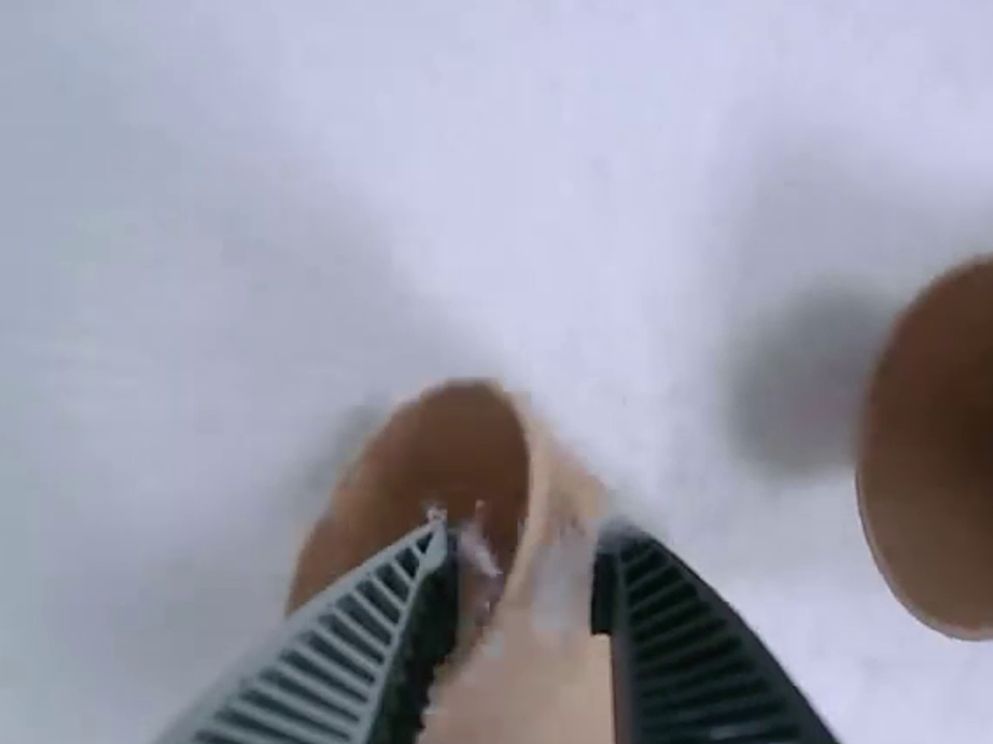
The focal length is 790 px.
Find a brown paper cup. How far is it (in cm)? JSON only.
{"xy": [962, 453], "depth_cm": 17.8}
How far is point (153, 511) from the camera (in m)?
0.208
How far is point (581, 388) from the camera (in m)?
0.192
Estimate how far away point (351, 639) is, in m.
0.103
